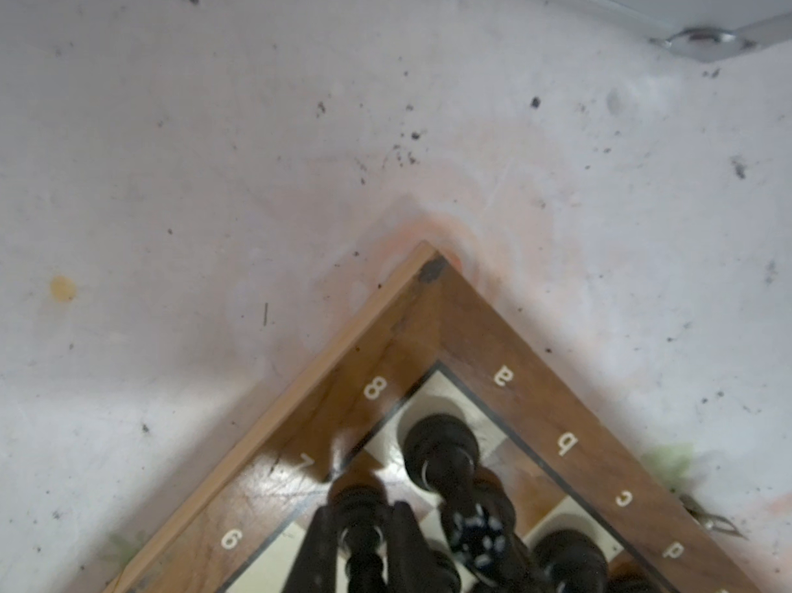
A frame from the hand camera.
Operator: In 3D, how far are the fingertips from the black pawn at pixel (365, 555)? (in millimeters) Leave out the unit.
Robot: 4
